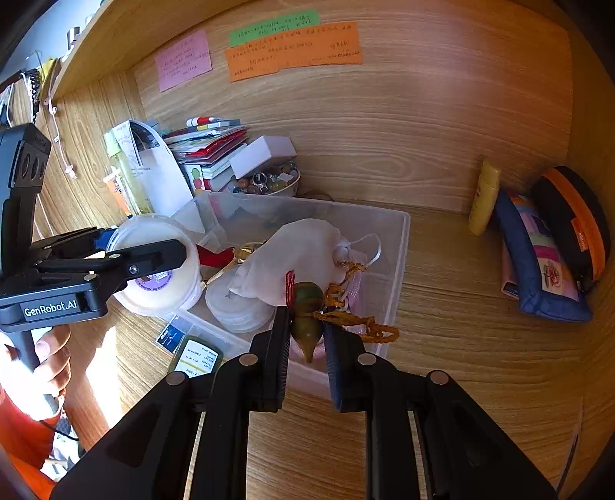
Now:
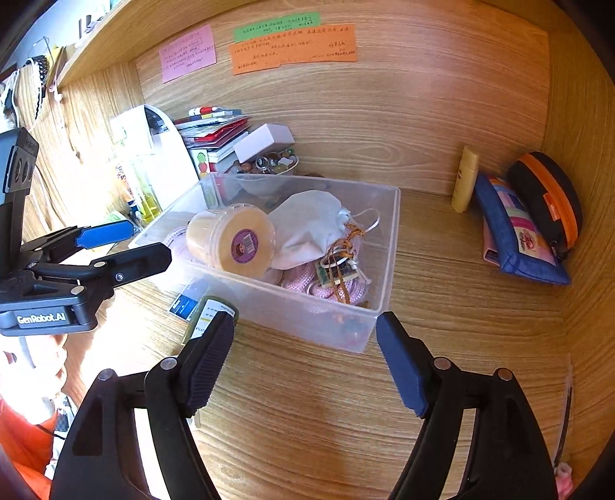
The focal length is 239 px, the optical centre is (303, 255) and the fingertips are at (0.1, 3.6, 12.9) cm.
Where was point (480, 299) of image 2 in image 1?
[495, 341]
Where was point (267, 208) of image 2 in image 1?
[266, 229]
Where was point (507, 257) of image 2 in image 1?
[528, 296]
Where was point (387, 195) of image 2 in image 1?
[394, 221]
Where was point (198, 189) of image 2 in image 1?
[193, 206]
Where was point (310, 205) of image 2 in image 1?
[305, 237]
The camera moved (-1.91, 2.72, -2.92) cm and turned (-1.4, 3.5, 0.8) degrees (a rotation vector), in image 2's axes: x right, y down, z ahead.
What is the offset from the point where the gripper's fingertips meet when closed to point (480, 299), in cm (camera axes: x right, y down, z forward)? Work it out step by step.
Same point in image 1: (495, 341)
Lens distortion: too large to triangulate
Estimated depth ~ 20.2 cm
Right of the camera ~ 19.0 cm
Down from the camera ~ 4.7 cm
Offset = (right, down, depth) - fingertips = (19.0, 4.7, 20.2) - (0.1, 3.6, 12.9) = (18.9, 1.1, 7.3) cm
Between the fingers? no
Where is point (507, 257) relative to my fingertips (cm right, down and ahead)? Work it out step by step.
Same point in image 1: (528, 296)
Lens distortion: too large to triangulate
Estimated depth ~ 17.9 cm
Right of the camera ~ 21.0 cm
Down from the camera ~ 0.1 cm
Offset = (right, down, depth) - fingertips = (21.0, 0.1, 17.9) - (0.1, 3.6, 12.9) = (20.9, -3.5, 5.0) cm
Between the fingers? no
